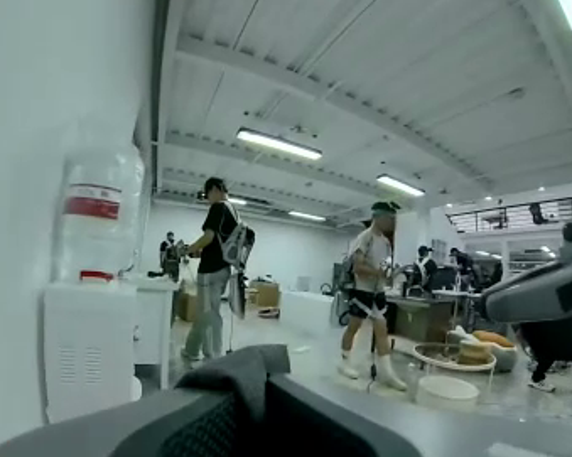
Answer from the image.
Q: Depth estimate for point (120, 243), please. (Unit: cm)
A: Its depth is about 75.1 cm.
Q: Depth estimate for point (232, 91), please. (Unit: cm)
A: Its depth is about 265.6 cm.
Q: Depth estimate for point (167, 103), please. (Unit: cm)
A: Its depth is about 254.3 cm.
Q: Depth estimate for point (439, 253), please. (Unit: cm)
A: Its depth is about 539.9 cm.
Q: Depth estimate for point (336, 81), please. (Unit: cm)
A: Its depth is about 247.9 cm.
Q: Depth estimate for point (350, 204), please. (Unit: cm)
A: Its depth is about 543.6 cm.
